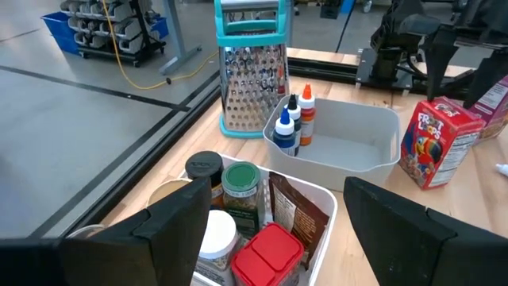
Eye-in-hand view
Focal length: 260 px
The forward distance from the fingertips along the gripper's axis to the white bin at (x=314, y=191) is 6.8 inches.
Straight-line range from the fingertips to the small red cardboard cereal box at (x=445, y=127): 13.3 inches.
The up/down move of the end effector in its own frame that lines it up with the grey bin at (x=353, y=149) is 4.4 inches down.
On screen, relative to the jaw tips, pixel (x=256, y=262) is lower.
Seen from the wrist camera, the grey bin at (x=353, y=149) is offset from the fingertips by 6.6 inches right.
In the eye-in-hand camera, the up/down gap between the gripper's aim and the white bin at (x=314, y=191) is 4.0 inches down.
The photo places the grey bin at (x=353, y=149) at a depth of 18.5 inches.
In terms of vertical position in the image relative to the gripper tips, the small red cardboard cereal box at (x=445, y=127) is further up.
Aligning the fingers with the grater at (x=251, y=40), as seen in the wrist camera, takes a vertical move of 2.9 inches up.
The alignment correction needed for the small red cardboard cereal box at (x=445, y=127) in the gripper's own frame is 9.5 inches right and 1.5 inches down.
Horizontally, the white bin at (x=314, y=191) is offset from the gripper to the right.
